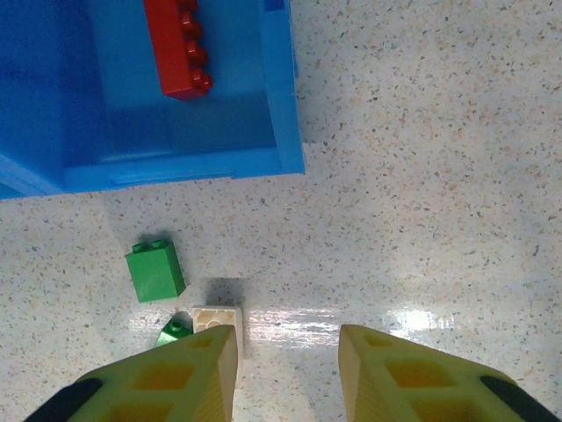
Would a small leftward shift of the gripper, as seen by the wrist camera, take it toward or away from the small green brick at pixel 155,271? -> toward
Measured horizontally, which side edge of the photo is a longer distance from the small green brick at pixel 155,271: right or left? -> right
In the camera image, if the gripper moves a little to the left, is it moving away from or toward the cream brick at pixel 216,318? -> toward
